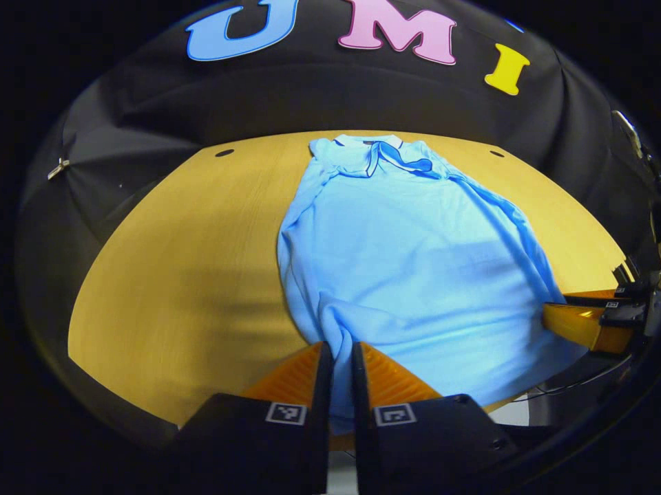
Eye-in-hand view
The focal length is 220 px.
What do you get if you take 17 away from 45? Taking 17 away from 45 leaves 28.
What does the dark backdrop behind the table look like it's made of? It looks like black fabric.
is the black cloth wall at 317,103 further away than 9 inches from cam Yes
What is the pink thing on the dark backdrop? It's a letter M.
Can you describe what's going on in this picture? A light blue garment is laid out on a wood-coloured table, and a gripper with orange fingers is holding its near edge. Another orange-fingered gripper is by the garment on the right. Behind the table is a black backdrop with colourful letters on it.
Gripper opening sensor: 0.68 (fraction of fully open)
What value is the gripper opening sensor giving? The gripper opening sensor reads 0.68 as a fraction of fully open.
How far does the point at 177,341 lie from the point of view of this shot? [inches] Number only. 5.4
